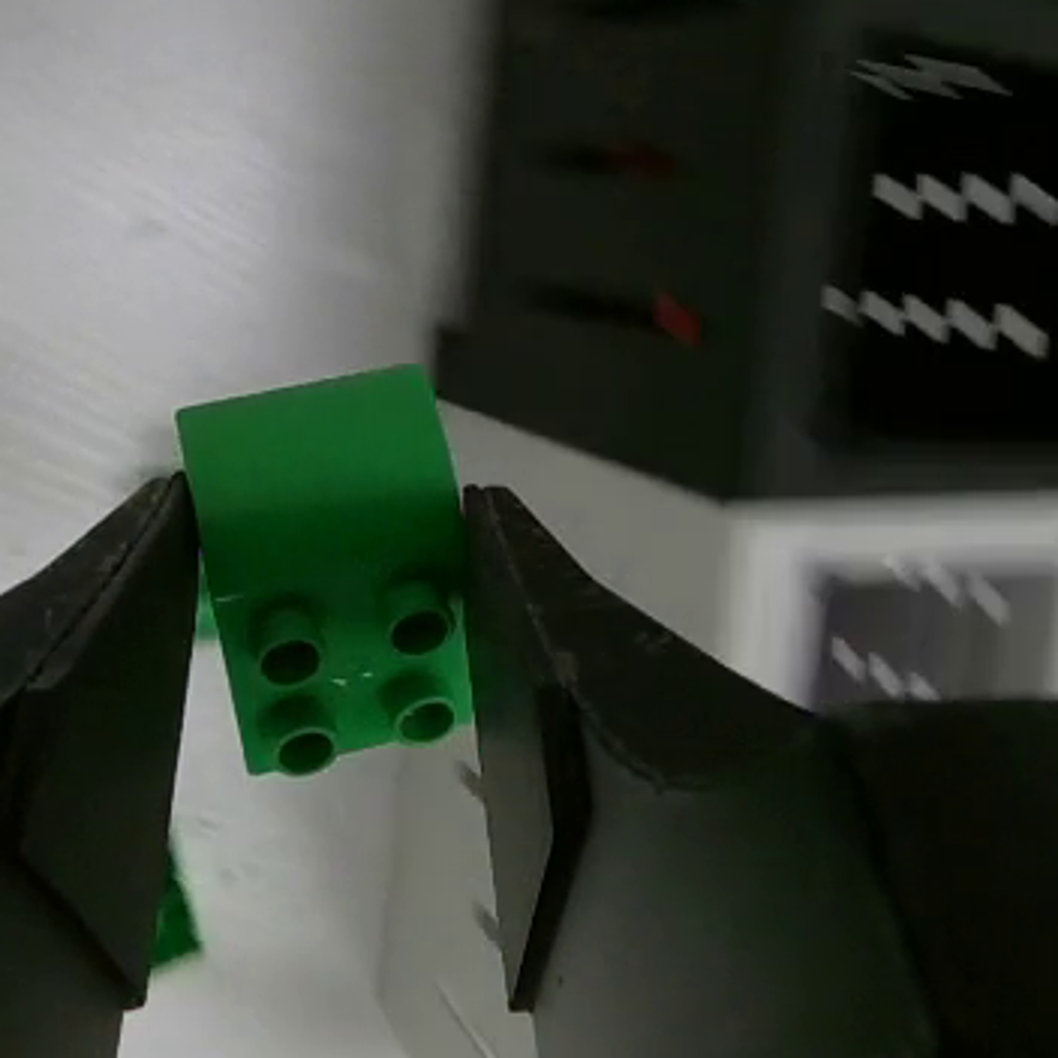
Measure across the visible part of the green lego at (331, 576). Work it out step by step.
Real size ≈ 4.7 cm
Edges: (300, 386), (360, 751)
Apparent size = √((360 − 300)² + (751 − 386)²) = 370 px
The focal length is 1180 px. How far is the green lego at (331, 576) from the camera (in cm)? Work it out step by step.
Depth = focal length × real size ÷ apparent size = 1180 × 4.7 ÷ 370 = 15.0 cm
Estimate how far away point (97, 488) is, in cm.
29.9
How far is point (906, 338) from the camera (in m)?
0.274
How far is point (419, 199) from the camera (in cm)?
32.5
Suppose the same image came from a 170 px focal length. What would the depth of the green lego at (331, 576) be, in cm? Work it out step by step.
Depth = focal length × real size ÷ apparent size = 170 × 4.7 ÷ 370 = 2.2 cm
